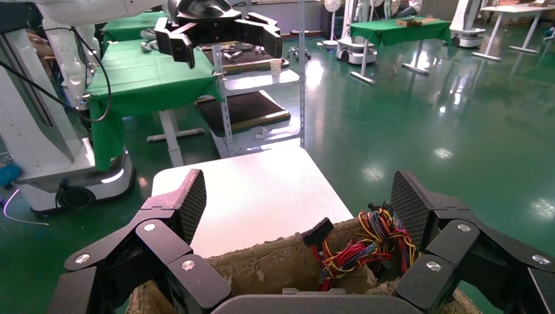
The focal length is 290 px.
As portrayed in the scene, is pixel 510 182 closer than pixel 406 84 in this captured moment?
Yes

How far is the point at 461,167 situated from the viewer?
218.6 centimetres

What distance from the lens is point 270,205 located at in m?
0.919

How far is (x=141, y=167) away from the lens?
2218 mm

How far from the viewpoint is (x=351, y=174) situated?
218.3cm

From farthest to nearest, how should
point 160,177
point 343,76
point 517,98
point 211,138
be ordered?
point 343,76
point 517,98
point 211,138
point 160,177

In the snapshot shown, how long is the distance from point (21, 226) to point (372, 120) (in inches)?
113.74

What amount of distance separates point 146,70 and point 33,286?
1.207m

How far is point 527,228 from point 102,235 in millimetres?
2491

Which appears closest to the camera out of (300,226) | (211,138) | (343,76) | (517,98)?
(300,226)

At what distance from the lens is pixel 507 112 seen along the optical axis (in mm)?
2932

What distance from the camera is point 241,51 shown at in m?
2.008

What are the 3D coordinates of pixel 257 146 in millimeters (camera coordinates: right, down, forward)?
(-137, -87, 1776)

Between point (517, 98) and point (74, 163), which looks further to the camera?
point (517, 98)

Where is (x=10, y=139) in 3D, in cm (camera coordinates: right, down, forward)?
(-143.2, -10.9, 150.6)

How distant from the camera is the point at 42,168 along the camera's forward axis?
5.417 feet

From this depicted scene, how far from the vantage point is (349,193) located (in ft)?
6.616

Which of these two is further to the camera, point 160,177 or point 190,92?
point 190,92

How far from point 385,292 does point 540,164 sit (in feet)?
8.502

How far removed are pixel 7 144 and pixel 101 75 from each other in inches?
26.15

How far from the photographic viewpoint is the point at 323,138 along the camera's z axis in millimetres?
2631

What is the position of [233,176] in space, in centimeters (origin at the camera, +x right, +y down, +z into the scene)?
(-16.9, 5.9, 104.5)

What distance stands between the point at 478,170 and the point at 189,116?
2.635 m
